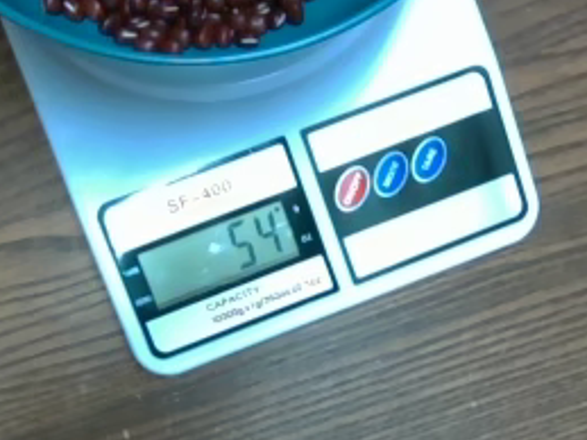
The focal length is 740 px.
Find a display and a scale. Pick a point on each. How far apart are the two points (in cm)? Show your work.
Display: at (243, 246), depth ≈ 25.0 cm
Scale: at (288, 180), depth ≈ 24.8 cm
Gap in the image plane ≈ 2.7 cm
Depth gap = 25.0 - 24.8 = 0.2 cm
Distance = sqrt(gap in the image plane^2 + depth gap^2) = sqrt(2.7^2 + 0.2^2) = 2.7 cm
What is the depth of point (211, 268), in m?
0.250
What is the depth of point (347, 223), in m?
0.253
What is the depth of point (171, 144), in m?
0.243
